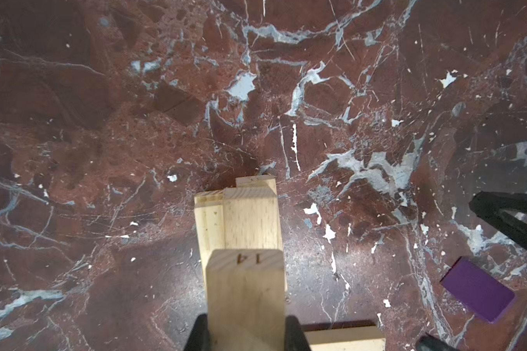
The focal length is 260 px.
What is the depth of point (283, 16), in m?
0.179
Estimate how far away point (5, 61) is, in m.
0.165
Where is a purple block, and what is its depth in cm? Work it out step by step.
Location: (468, 282)
Edge pixels: (465, 306), (488, 274)
Size in the image = √((488 - 465)² + (306 - 274)²) = 39 px
True size ≈ 3.1 cm
Depth = focal length · true size / size in the image = 260 · 3.1 / 39 = 20.7 cm
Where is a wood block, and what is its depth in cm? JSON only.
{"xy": [344, 348], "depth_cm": 21.2}
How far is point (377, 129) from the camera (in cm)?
20.0
